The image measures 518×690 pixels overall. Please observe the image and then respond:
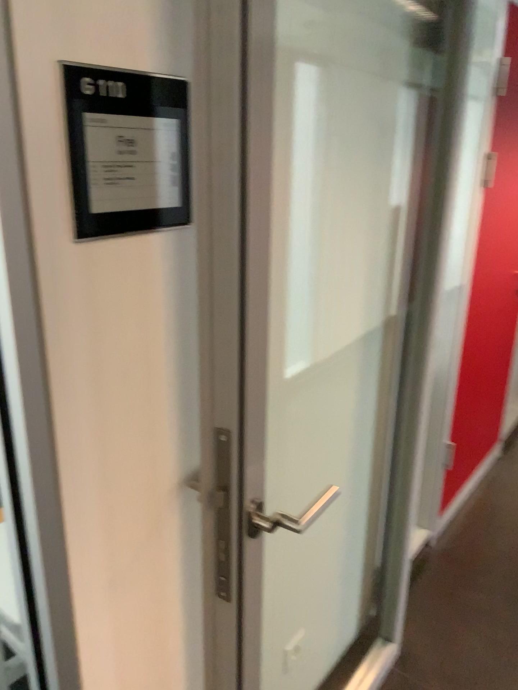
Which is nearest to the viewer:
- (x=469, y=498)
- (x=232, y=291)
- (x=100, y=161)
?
(x=100, y=161)

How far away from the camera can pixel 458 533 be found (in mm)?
2547

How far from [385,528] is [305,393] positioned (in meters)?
0.76

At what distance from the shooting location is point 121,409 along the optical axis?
34.3 inches

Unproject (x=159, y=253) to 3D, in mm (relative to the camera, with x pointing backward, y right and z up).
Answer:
(-858, -147, 125)

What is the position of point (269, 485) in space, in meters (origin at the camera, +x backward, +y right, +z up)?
(-1.27, 0.03, -0.33)

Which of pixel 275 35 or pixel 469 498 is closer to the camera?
pixel 275 35

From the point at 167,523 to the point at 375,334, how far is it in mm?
790

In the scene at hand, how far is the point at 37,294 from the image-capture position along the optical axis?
0.73 m

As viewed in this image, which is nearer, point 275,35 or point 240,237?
point 240,237

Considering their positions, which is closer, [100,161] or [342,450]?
[100,161]

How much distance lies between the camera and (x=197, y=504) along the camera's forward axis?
1128 mm

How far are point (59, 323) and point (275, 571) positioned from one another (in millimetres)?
885

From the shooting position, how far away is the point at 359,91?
1217 mm

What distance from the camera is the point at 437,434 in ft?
7.39

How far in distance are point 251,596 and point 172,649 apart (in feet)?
0.79

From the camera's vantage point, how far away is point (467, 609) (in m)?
2.14

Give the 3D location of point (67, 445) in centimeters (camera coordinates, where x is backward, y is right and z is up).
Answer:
(-81, -27, -15)

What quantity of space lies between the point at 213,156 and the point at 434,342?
1402mm

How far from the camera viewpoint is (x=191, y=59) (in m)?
0.83

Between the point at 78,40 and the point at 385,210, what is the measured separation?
91 centimetres

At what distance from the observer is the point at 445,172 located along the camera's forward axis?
55.9 inches

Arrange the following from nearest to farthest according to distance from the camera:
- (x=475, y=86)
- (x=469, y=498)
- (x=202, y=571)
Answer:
(x=202, y=571), (x=475, y=86), (x=469, y=498)
